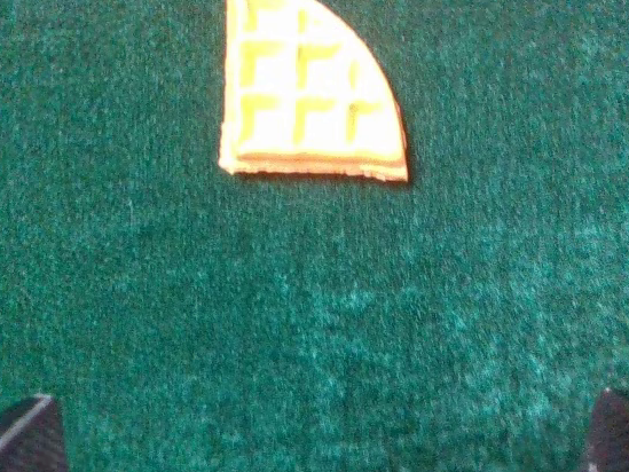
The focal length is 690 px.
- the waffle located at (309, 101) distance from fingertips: 210 mm
